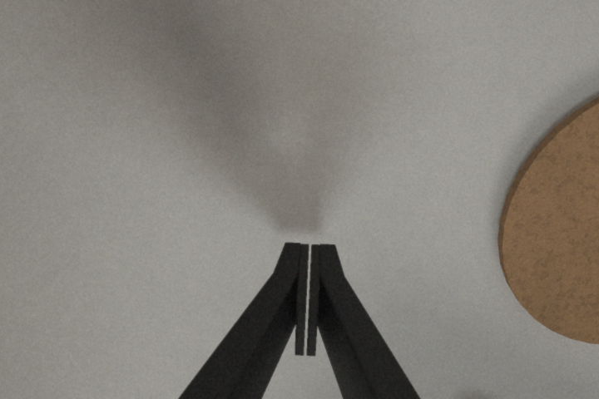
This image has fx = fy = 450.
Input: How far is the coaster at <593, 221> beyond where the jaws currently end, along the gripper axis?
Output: 2.0 centimeters from the fingertips.
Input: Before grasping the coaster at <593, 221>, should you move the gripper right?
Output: yep
